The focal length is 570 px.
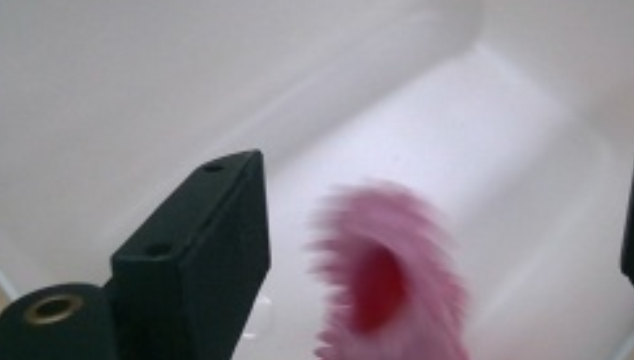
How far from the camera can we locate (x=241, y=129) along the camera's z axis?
0.281m

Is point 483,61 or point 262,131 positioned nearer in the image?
point 262,131

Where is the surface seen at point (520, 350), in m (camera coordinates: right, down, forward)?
(0.088, 0.074, 0.238)

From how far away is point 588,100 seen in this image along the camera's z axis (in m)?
0.275

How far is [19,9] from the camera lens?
0.578 ft

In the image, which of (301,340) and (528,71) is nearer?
(301,340)

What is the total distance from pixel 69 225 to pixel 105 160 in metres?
0.029

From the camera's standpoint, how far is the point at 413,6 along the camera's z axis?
306 mm

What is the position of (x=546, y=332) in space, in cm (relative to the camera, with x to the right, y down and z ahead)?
(10.1, 6.8, 24.1)

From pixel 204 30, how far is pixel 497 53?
0.160 meters

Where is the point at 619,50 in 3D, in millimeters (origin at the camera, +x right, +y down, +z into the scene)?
(141, -60, 246)

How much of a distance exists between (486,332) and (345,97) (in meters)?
0.134

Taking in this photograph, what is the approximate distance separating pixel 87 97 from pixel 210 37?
0.054 meters

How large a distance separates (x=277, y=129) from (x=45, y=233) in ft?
0.359

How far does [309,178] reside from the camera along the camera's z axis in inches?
10.72

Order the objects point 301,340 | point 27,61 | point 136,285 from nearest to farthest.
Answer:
point 136,285 → point 27,61 → point 301,340

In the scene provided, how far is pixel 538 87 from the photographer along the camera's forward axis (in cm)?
29.2

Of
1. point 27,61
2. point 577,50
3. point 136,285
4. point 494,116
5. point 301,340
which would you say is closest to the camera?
point 136,285

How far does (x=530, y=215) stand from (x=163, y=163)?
17.3 centimetres

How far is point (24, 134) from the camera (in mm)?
204

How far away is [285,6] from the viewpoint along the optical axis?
0.257 meters

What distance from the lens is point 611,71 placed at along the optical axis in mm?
256

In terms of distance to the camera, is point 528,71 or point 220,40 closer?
point 220,40
